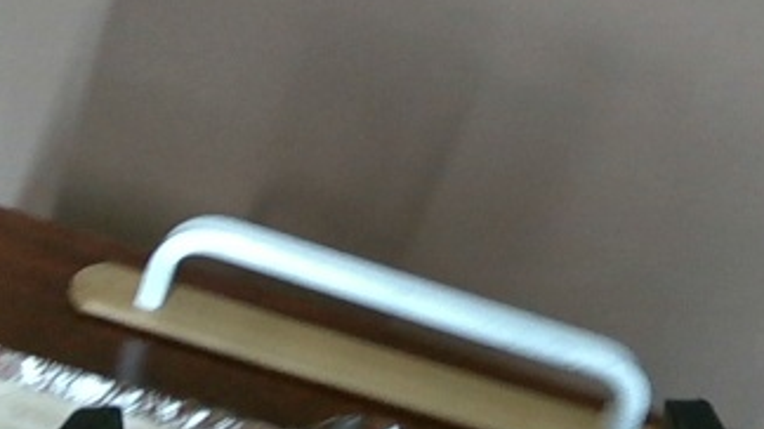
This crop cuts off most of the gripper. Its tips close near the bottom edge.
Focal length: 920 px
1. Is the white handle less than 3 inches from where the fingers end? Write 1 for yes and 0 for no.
0
